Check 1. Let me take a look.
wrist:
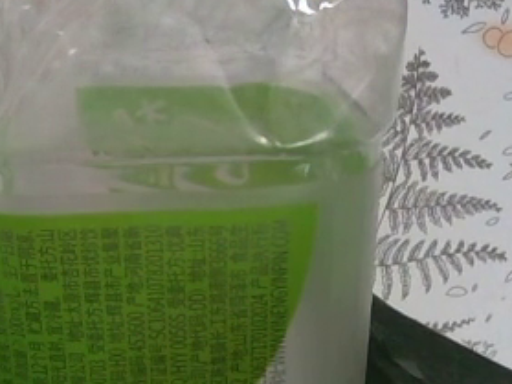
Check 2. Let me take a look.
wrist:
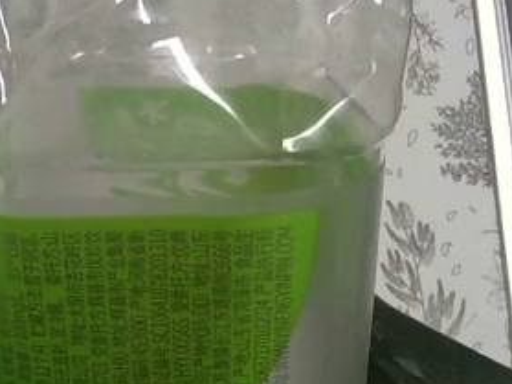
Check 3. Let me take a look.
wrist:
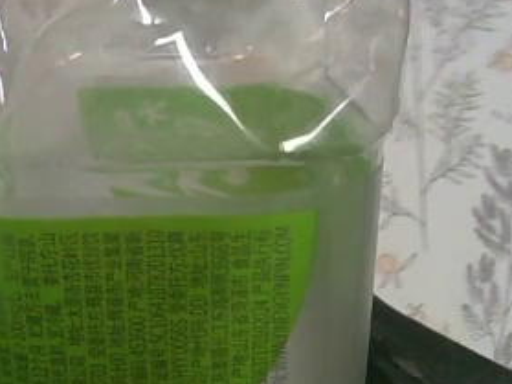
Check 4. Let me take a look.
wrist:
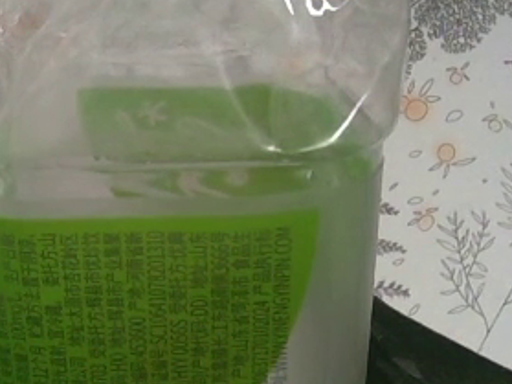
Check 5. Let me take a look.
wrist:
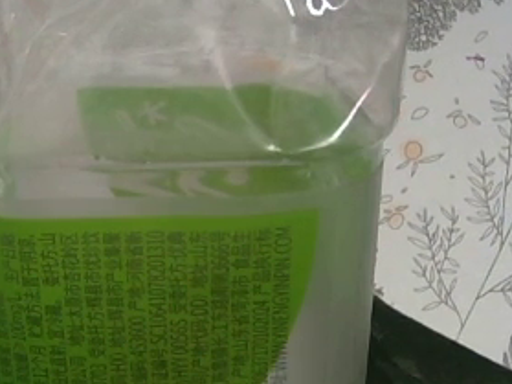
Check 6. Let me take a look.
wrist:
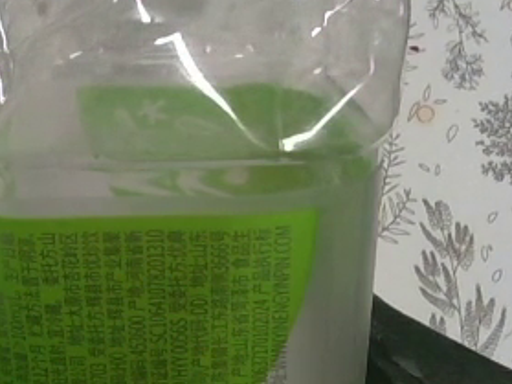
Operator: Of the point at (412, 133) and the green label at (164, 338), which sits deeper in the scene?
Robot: It's the point at (412, 133).
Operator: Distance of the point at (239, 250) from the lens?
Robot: It's roughly 0.076 metres from the lens.
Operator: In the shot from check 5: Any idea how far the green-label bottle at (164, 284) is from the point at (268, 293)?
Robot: Best guess: 0.011 metres.
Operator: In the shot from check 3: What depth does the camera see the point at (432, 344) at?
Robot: Estimated at 0.095 metres.
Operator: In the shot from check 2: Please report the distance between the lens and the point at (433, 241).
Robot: 0.346 metres.
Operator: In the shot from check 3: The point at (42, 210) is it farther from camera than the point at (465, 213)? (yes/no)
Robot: No.
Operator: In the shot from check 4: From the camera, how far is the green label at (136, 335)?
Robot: Looks like 0.077 metres.
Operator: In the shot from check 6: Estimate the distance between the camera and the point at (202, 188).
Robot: It's 0.075 metres away.
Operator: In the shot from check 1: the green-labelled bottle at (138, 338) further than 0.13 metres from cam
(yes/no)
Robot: No.
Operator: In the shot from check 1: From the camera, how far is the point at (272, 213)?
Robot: That's 0.077 metres.
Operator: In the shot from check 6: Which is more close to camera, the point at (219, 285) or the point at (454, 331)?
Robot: That would be the point at (219, 285).
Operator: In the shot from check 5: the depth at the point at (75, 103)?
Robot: Close to 0.075 metres.
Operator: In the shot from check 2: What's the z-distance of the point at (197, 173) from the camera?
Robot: About 0.077 metres.
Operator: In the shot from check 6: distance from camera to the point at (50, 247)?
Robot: Maybe 0.074 metres.
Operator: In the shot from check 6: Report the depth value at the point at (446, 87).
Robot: Close to 0.335 metres.
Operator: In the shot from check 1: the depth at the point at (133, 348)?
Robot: It's roughly 0.078 metres from the lens.
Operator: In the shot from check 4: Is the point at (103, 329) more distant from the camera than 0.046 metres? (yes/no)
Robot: Yes.
